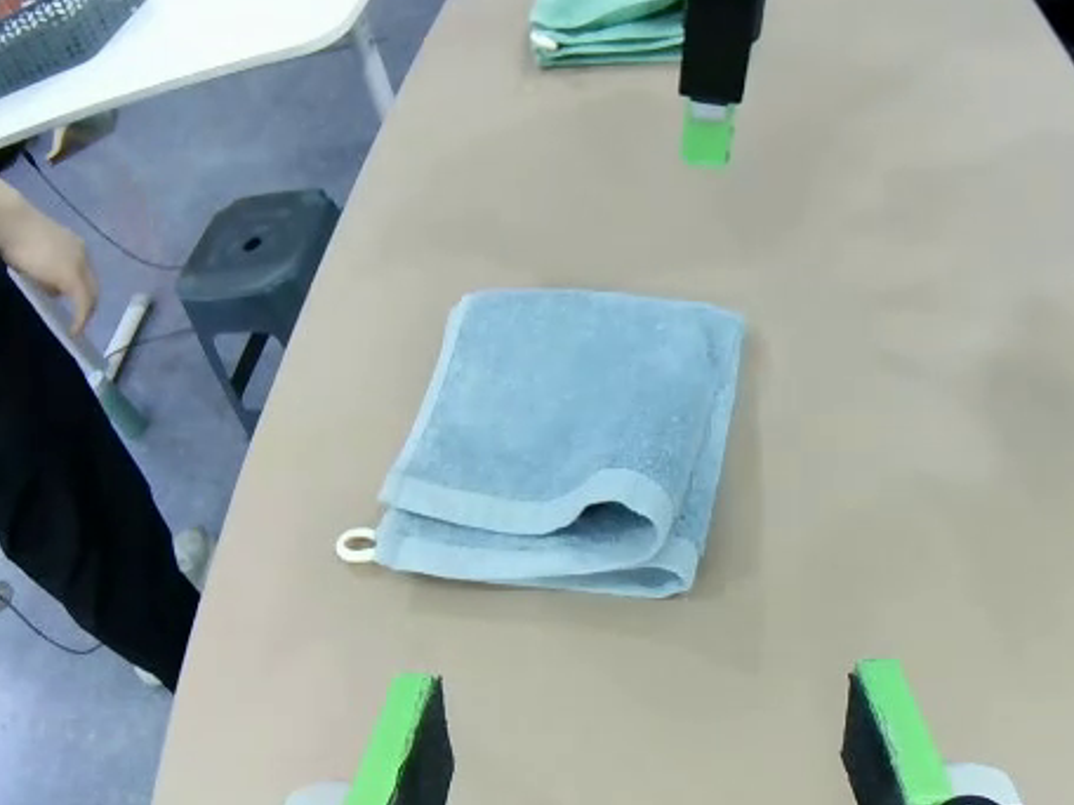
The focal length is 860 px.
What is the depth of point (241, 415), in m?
1.536
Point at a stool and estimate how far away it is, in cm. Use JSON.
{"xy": [250, 274], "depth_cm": 128.9}
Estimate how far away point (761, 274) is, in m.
0.517
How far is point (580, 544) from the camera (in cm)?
42.0
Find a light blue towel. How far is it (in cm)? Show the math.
Location: (559, 464)
Opposite edges: (417, 422), (721, 458)
Apparent size = √((721 - 417)² + (458 - 422)²) = 306 px
Real size ≈ 16.9 cm
Depth = focal length × real size / apparent size = 860 × 16.9 / 306 = 47.5 cm
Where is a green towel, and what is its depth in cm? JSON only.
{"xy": [606, 5], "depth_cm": 67.8}
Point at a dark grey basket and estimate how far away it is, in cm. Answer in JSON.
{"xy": [62, 10], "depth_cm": 97.3}
